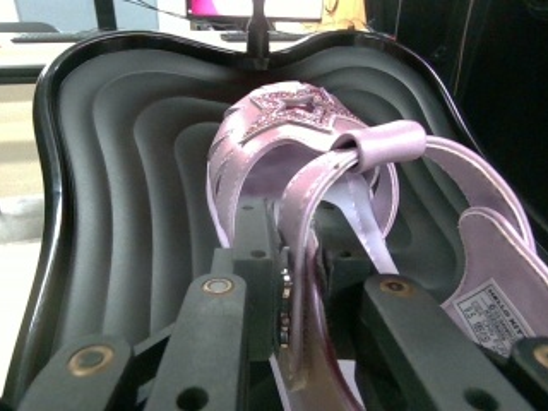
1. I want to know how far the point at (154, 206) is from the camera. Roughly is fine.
190 millimeters.
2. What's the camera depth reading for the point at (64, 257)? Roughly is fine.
163 millimeters.
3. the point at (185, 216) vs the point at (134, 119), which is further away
The point at (134, 119).
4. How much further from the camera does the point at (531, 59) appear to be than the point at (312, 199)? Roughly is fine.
1101 millimeters.
